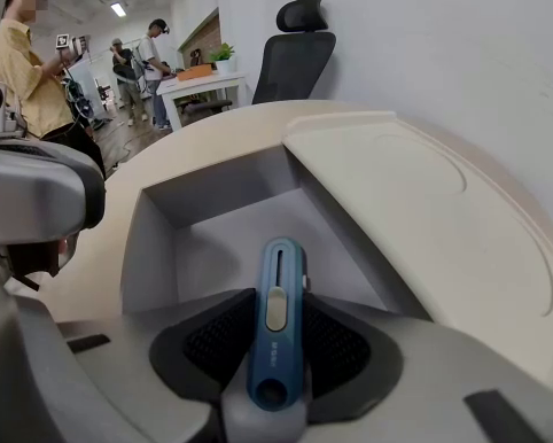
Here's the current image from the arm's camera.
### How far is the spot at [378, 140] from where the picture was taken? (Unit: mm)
It's roughly 134 millimeters from the lens.

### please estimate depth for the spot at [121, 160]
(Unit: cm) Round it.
About 203 centimeters.

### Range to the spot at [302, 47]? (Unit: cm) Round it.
59 centimeters from the camera.

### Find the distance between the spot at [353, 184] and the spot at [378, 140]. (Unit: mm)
About 73 millimeters.

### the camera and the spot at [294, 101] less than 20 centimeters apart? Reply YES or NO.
NO

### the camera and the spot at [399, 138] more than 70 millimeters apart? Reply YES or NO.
YES

